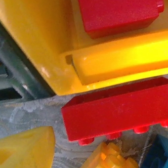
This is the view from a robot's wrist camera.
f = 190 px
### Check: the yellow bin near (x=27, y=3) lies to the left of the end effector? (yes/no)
Yes

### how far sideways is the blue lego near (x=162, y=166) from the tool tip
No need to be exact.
1 in right

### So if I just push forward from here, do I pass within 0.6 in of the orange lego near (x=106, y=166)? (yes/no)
No

